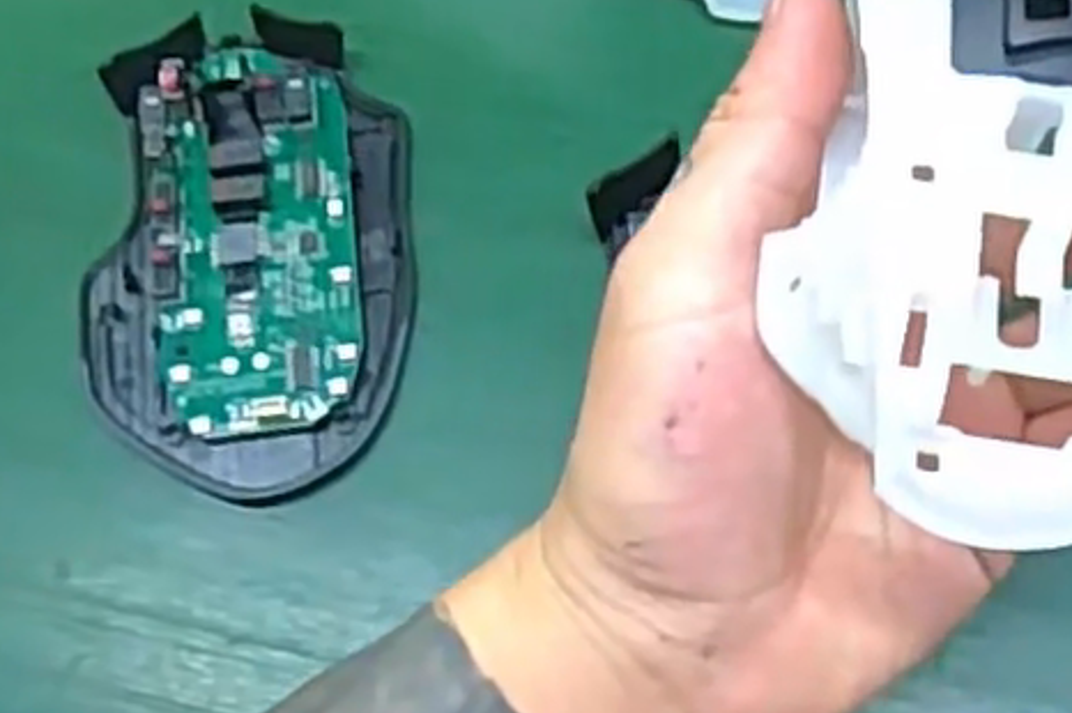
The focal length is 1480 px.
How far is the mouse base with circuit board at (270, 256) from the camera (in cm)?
34.3
